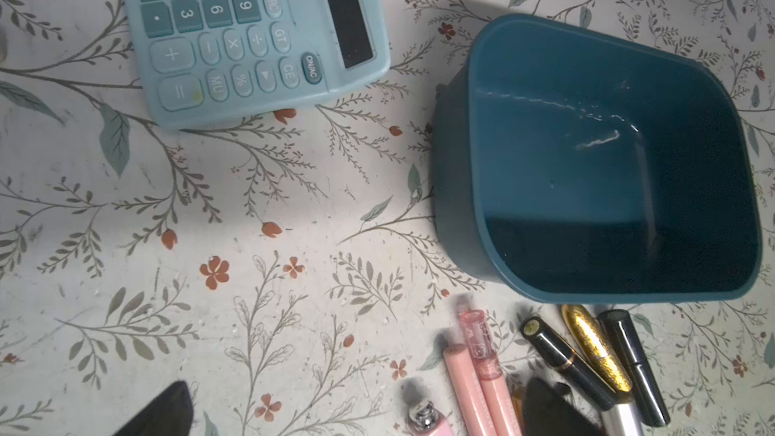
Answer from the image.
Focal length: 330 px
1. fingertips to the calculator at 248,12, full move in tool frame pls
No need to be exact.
Go 6 cm left, 10 cm up and 17 cm forward.
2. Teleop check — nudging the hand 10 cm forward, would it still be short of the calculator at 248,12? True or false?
true
